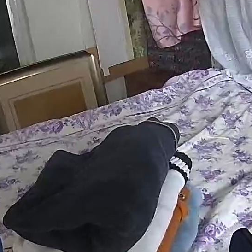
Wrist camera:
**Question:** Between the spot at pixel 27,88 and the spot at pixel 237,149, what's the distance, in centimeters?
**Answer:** They're about 117.6 centimeters apart.

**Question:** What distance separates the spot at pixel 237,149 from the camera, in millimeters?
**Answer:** It's about 649 millimeters away.

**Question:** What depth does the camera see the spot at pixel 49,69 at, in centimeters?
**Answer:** Estimated at 148.3 centimeters.

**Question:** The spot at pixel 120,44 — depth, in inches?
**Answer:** The spot at pixel 120,44 sits about 65.3 inches away.

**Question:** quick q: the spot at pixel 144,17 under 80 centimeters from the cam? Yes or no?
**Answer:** no

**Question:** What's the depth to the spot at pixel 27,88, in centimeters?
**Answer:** About 146.8 centimeters from the camera.

